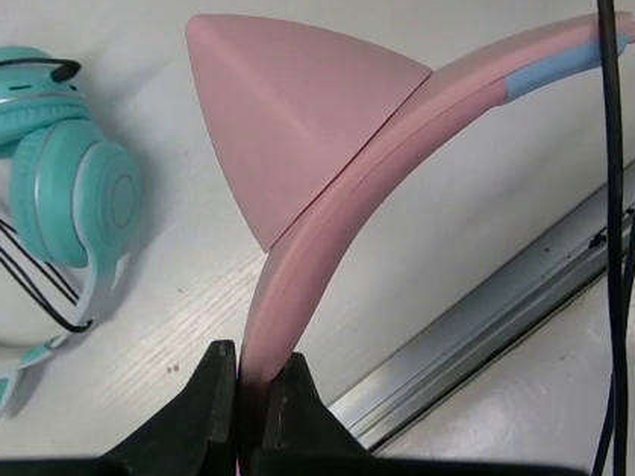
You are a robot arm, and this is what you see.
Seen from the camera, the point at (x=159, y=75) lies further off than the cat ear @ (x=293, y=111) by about 28.4 cm.
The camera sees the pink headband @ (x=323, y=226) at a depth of 11.3 cm.
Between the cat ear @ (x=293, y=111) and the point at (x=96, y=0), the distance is 35.0 cm.
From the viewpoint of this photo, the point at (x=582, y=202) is 37.5 cm away.
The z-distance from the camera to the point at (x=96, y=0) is 40.4 cm.
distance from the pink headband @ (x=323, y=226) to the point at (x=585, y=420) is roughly 32.3 cm
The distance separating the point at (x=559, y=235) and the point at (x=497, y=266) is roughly 4.1 cm.
